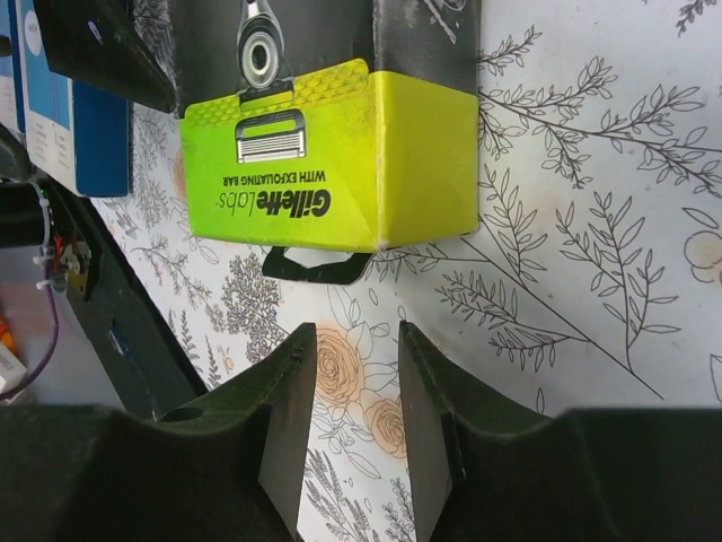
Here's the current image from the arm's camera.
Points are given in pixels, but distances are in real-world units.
Now find how far the point at (578, 308) is from the point at (364, 236).
Approximately 7.2 cm.
Could you estimate how far the point at (507, 413) is from the camera?
About 7.4 cm from the camera.
Verify: the point at (364, 236) has smaller depth from the camera than the point at (62, 414).
No
The point at (217, 420) is how far from the camera?
Depth: 6.9 cm.
From the camera, how far is the point at (26, 314)?
Looks like 60.5 cm.
